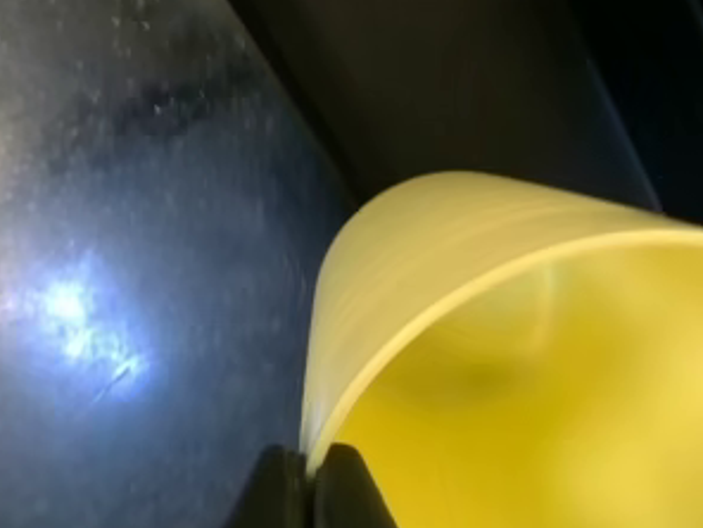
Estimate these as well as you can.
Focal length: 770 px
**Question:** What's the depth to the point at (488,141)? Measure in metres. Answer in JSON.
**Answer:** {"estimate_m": 0.221}

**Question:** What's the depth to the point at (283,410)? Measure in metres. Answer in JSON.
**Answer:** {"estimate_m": 0.229}

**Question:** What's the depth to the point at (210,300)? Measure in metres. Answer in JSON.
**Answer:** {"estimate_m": 0.214}

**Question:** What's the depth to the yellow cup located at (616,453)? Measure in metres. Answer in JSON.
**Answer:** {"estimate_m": 0.145}

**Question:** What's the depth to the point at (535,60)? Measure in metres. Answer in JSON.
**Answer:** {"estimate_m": 0.218}

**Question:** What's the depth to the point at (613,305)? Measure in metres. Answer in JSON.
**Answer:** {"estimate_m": 0.149}

